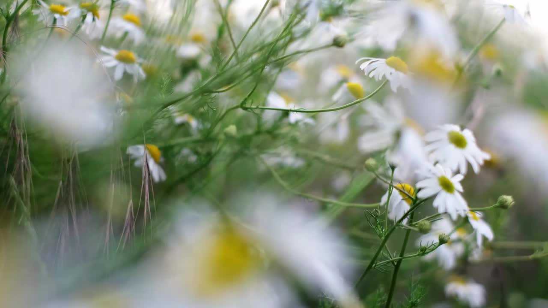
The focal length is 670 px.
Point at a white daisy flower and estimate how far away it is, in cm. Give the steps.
Location: (393, 137)
Opposite edges: (371, 102), (416, 179)
Apparent size = sqrt((416 - 371)**2 + (179 - 102)**2) = 89 px
Real size ~ 3.1 cm
Distance from the camera = focal length * real size / apparent size = 670 * 3.1 / 89 = 23.3 cm
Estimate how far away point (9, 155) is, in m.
0.176
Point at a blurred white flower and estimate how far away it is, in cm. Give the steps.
Location: (68, 94)
Opposite edges: (25, 54), (107, 142)
Apparent size = sqrt((107 - 25)**2 + (142 - 54)**2) = 120 px
Real size ~ 2.9 cm
Distance from the camera = focal length * real size / apparent size = 670 * 2.9 / 120 = 16.2 cm
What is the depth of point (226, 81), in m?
0.183
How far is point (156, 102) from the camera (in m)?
0.179
